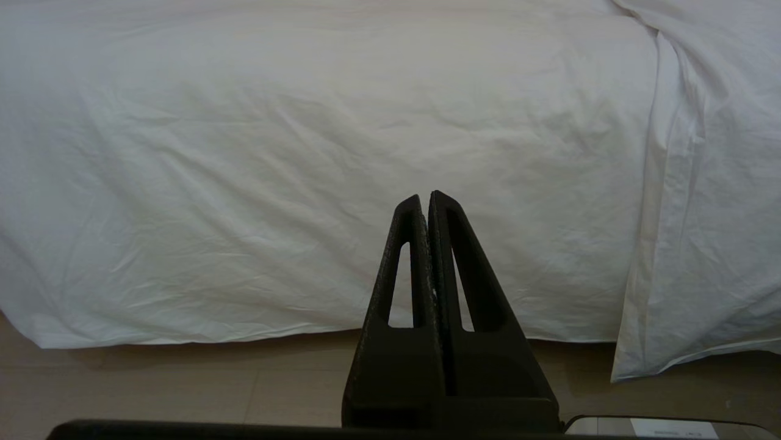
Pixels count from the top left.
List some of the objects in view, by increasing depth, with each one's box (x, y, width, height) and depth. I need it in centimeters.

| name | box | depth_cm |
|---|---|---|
| white bed sheet | [613, 0, 168, 380] | 50.6 |
| white bed sheet | [0, 0, 657, 348] | 52.8 |

